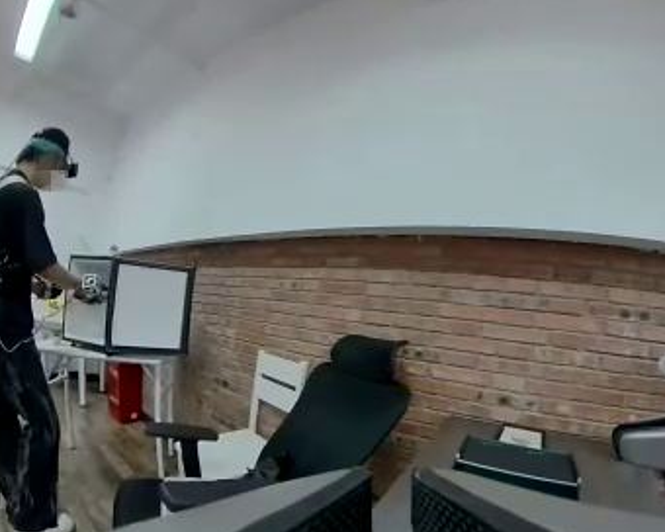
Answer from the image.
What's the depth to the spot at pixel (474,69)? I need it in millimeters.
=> The camera is 1022 millimeters from the spot at pixel (474,69).
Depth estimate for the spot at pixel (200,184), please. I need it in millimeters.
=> Maybe 1867 millimeters.
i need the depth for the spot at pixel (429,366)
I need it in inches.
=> Close to 39.2 inches.
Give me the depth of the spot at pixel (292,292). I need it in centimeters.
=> Its depth is about 143.1 centimeters.
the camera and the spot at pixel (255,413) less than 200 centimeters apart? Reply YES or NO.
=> YES
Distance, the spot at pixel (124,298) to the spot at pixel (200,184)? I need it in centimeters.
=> The distance is about 86.1 centimeters.
